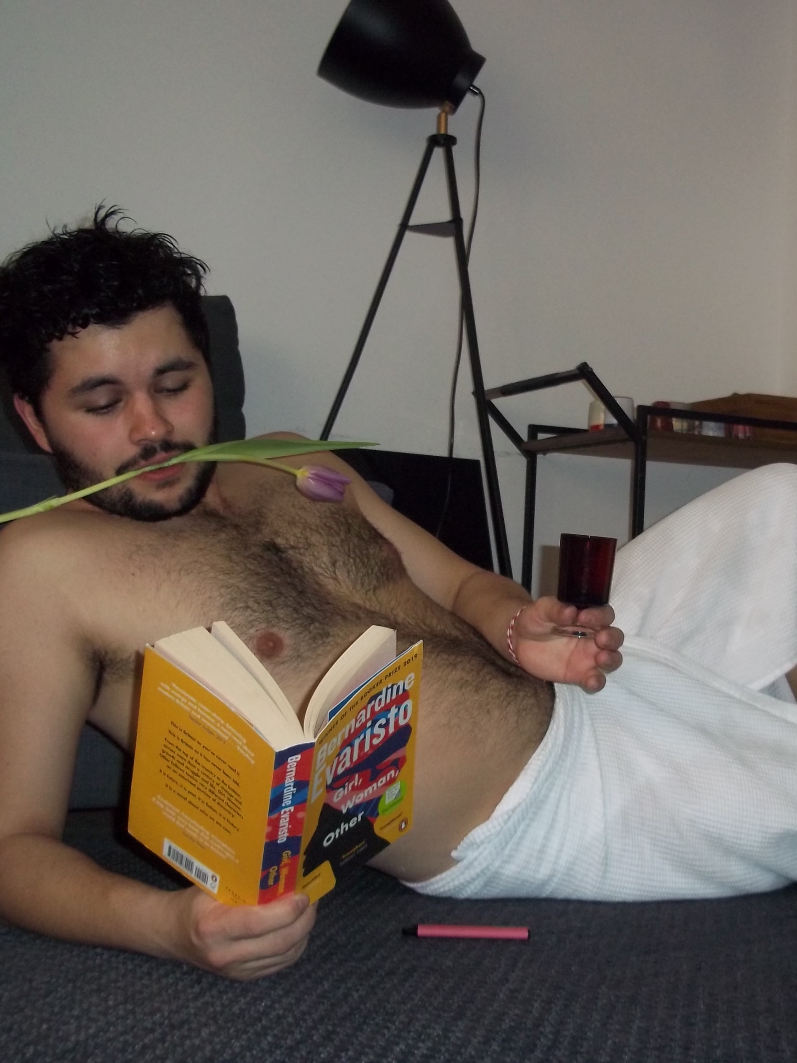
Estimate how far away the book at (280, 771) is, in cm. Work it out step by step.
Endpoints: (132, 762), (414, 762)
Actual size ≈ 20.5 cm
Size in the image = 414 − 132 = 282 px
Focal length ≈ 1470 px
Distance = focal length × actual size ÷ size in the image = 1470 × 20.5 ÷ 282 = 106.9 cm
